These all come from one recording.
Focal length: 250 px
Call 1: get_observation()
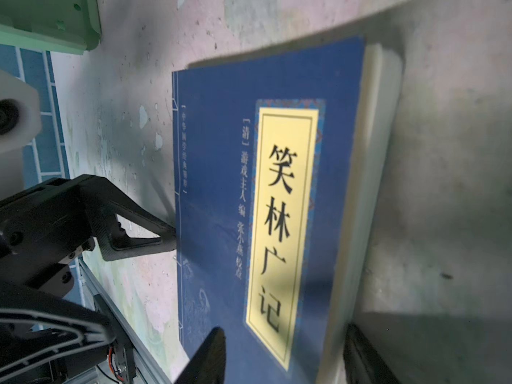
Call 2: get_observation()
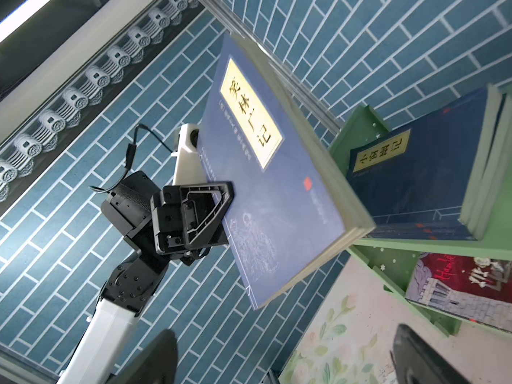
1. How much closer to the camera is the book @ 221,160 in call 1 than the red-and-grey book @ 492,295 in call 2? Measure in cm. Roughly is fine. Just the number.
18
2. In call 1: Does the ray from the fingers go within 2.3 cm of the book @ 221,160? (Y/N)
N
